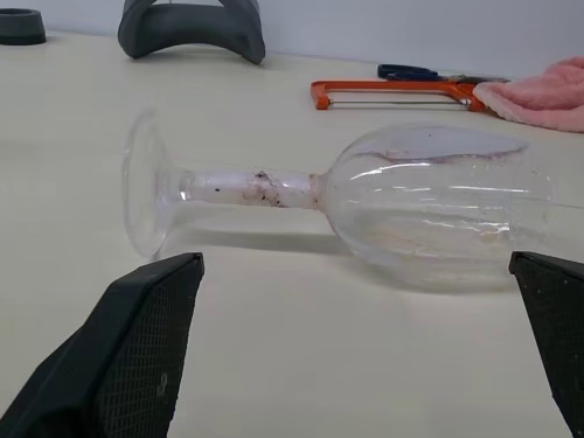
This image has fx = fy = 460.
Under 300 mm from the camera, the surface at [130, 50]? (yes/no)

No

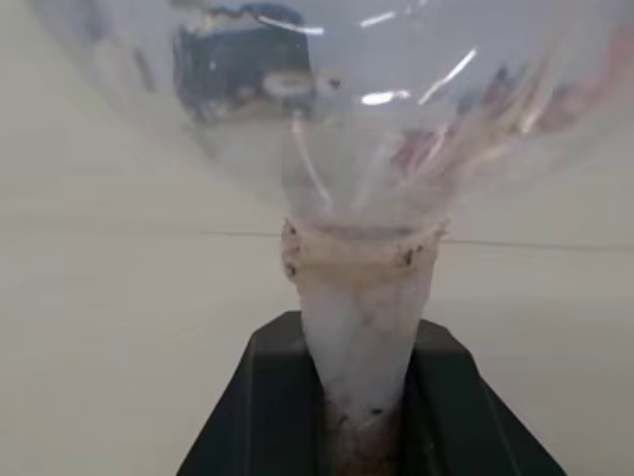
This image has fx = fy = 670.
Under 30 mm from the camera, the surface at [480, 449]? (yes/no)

No

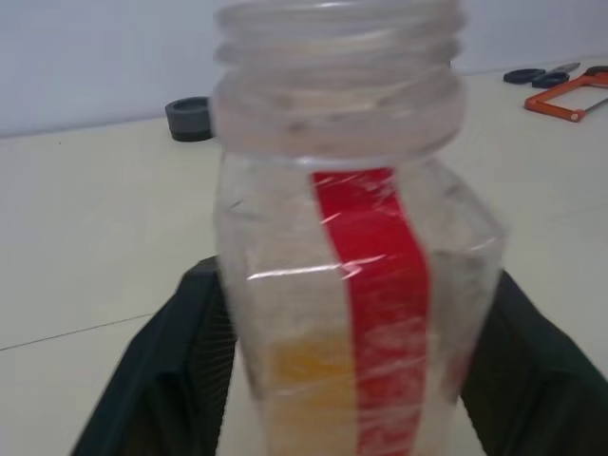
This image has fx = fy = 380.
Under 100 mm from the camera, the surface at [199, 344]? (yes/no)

Yes

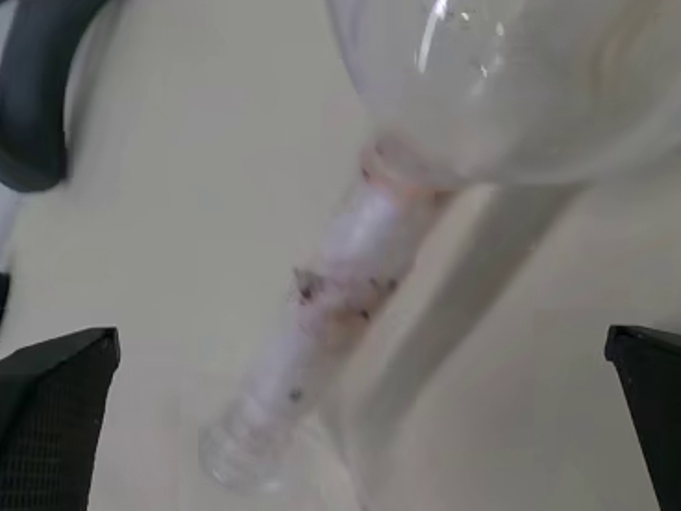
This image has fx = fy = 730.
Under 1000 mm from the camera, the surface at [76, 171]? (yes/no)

Yes

